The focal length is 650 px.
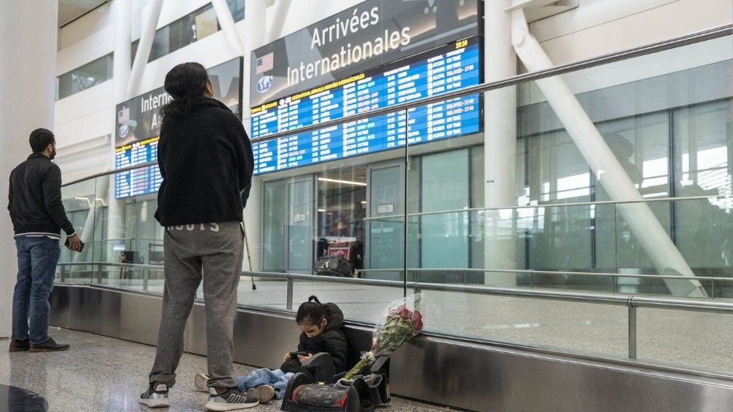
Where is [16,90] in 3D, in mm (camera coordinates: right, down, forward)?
(-2873, -948, 5316)

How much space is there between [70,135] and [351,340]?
17594mm

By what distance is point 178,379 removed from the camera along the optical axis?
3.39 m

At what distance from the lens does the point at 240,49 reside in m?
12.1

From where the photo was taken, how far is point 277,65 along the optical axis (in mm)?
10703

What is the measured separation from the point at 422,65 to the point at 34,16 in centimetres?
434

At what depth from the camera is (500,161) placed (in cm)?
284

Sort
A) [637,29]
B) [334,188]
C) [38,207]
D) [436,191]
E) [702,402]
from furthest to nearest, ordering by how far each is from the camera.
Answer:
1. [637,29]
2. [38,207]
3. [334,188]
4. [436,191]
5. [702,402]

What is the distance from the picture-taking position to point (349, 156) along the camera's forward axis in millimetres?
3508

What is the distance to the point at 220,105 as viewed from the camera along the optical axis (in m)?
2.95

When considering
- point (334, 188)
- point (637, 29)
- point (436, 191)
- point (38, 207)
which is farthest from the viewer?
point (637, 29)

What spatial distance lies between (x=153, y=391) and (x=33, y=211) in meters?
2.31

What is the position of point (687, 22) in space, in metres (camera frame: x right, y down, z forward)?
(3.45, -1.97, 6.96)

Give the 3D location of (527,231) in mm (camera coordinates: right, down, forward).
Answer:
(697, 109, 2811)

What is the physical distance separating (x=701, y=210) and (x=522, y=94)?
85 cm

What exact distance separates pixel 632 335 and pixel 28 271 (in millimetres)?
3944

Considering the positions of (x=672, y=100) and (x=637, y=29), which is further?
(x=637, y=29)

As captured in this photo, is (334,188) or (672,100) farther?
(334,188)

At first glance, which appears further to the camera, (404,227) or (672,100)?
(404,227)

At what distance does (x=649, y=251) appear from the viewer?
2.50 meters

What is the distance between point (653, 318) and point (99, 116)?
56.5ft

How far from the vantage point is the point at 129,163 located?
14.4 metres

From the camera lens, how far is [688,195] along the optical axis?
2.36 metres
